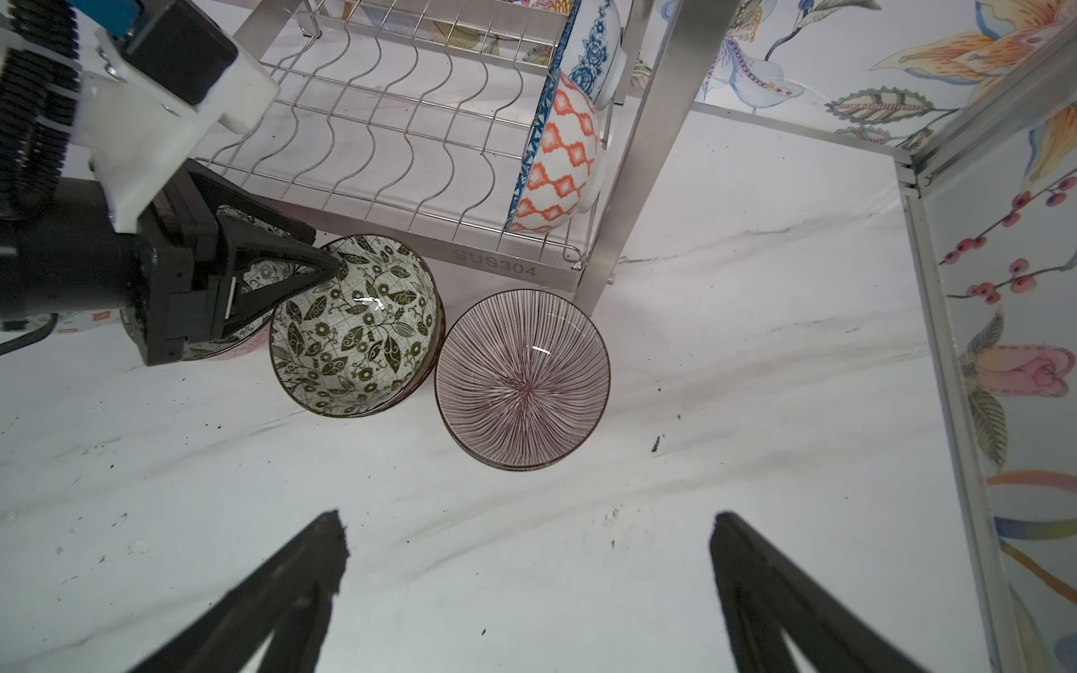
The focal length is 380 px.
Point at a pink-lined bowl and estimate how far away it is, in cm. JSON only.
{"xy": [522, 379], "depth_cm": 28.5}
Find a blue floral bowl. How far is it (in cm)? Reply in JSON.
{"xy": [601, 52], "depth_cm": 30.1}
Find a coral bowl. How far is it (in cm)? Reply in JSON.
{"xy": [562, 157], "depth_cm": 24.5}
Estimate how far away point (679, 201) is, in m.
0.39
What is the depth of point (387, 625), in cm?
24.9
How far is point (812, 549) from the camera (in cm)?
27.6
